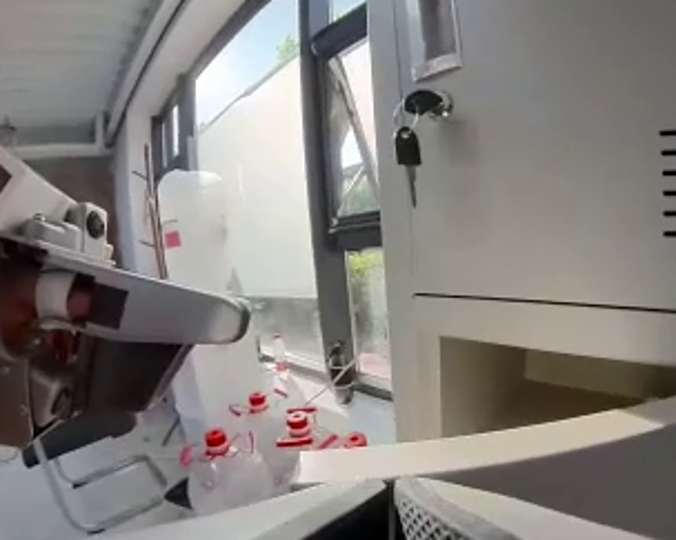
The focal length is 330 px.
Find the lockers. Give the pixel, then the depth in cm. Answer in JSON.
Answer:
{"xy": [614, 76], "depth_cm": 14.0}

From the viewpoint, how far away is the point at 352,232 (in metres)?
1.33

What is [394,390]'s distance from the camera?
11.32 inches

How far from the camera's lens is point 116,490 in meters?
1.42

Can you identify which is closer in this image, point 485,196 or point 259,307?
point 485,196

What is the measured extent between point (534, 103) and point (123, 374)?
305 mm

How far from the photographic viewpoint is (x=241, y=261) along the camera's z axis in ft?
7.06

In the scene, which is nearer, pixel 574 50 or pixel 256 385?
pixel 574 50

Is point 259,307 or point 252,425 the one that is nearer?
point 252,425

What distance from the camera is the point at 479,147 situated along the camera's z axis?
0.21 meters

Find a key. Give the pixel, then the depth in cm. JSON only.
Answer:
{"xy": [405, 145], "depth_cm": 22.8}

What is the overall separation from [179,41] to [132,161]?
1286 mm

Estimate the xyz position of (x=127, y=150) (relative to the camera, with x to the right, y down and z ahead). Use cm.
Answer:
(-194.9, -112.7, 291.2)

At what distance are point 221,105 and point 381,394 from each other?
2.06 metres

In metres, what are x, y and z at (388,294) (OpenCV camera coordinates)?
(0.042, 0.020, 0.280)

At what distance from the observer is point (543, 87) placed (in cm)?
17.2

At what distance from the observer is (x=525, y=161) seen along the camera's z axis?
0.611 feet

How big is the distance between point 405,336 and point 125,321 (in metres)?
0.20

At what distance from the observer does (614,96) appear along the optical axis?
142 millimetres
